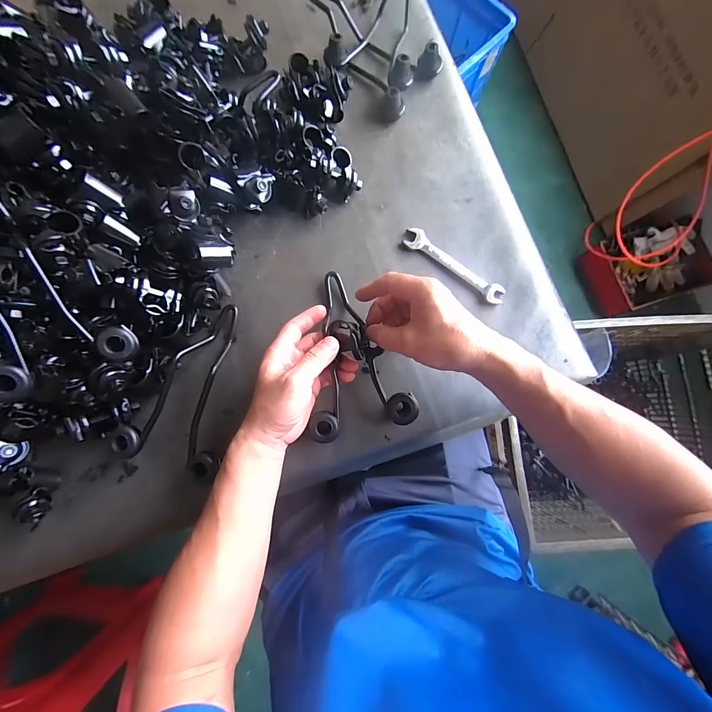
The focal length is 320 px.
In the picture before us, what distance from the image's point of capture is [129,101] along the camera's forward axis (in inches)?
12.14

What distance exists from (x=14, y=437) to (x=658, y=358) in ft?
4.91

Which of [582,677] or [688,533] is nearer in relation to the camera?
[582,677]

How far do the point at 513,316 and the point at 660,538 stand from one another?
9.82 inches

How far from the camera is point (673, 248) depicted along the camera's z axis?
1088 millimetres

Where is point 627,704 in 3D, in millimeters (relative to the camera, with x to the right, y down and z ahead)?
(158, 203, 188)

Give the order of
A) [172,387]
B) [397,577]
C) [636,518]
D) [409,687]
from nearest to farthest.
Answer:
[409,687] → [636,518] → [397,577] → [172,387]

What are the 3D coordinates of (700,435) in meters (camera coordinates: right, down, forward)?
(1.013, 0.234, 0.946)

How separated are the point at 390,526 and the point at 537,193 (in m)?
1.42

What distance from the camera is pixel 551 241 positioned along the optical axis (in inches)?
51.16

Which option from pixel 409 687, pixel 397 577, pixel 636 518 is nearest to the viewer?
pixel 409 687

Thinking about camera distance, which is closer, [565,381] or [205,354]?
[565,381]

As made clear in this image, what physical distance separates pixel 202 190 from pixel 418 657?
48.4 cm

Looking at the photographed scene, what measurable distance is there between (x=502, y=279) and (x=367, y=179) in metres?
0.22

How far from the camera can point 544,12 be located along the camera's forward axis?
4.225ft

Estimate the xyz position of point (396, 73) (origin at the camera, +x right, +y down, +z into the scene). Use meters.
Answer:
(0.054, -0.372, 0.424)

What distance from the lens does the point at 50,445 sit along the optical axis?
1.176ft

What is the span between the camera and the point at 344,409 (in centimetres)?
37.8

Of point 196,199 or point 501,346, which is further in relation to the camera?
point 196,199

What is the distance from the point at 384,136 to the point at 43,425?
0.53 m

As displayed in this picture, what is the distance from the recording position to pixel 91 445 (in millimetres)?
358

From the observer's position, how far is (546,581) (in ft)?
3.46

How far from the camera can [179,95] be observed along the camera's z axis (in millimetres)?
314
